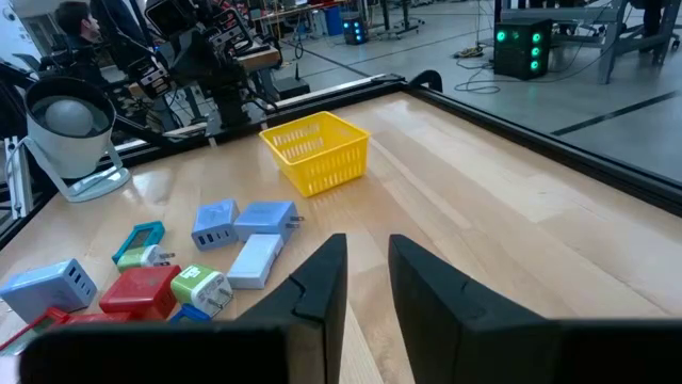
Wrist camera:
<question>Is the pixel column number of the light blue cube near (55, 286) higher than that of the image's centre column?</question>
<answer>No</answer>
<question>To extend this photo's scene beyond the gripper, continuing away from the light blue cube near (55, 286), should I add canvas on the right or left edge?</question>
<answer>Right</answer>
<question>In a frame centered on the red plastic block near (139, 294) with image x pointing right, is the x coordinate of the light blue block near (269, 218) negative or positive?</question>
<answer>Positive</answer>
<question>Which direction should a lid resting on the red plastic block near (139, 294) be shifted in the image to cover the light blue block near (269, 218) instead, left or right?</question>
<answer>Right</answer>
